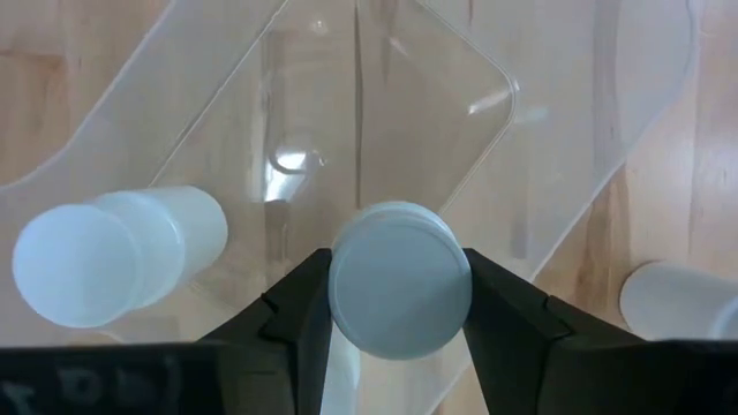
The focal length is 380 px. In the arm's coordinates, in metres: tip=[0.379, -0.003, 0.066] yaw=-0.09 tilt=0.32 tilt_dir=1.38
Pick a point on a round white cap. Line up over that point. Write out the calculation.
Round white cap: at (75, 254)
Spot straight below the gripper: (403, 272)
Gap right in the image ≈ -0.092 m
Gap up in the image ≈ 0.006 m
Image right, in the arm's axes = (cos(yaw), sin(yaw)) = (cos(-0.09), sin(-0.09)) = (0.996, -0.090)
Image up, in the arm's axes = (-sin(yaw), cos(yaw)) = (0.090, 0.996)
Move = gap right × image right + gap up × image up = -0.092 × (0.996, -0.090) + 0.006 × (0.090, 0.996) = (-0.091, 0.014) m
Goal = tip + move = (0.379, -0.003) + (-0.091, 0.014) = (0.288, 0.011) m
Distance to move = √((-0.091)² + 0.014²) = 0.092 m
Lined up to begin with (within 0.02 m)? 0.092 ≥ 0.02, so no
